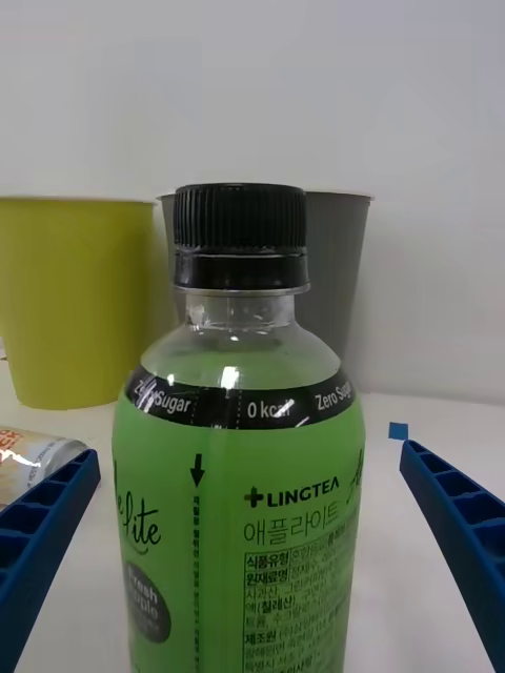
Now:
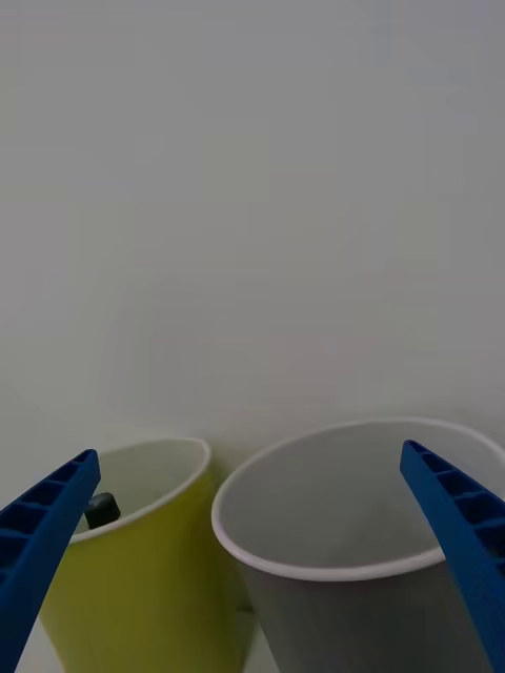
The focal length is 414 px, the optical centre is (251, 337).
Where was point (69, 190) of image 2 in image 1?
out of view
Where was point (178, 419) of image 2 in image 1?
[135, 184]
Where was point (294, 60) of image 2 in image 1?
out of view
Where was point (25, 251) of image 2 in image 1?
out of view
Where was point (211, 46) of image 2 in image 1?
out of view
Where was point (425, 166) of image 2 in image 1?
out of view
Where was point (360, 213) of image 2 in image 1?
[325, 17]
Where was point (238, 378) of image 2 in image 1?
[195, 151]
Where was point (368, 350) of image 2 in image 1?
[304, 141]
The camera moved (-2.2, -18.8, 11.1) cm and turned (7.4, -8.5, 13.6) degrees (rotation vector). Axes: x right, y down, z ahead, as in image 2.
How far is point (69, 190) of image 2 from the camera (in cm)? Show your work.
In image 1: out of view, so can't triangulate
Depth: about 42.9 cm
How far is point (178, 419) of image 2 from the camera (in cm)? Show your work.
In image 1: (135, 184)
Lens distortion: small
With the camera's turn undone = (135, 184) rotated by (-7.4, 8.5, -13.6) degrees = (177, 268)
Shift in y = 268 - 419 = -151 px
Pixels from centre = 268 - 337 = -69 px
Depth = (focal length * move down - pixels from centre * move ahead) / shift = (414 * (-18.8) - (-69) * 11.1) / (-151) = (-7783.2 - (-765.9)) / (-151) = -7017.3 / (-151) = 46.5 cm
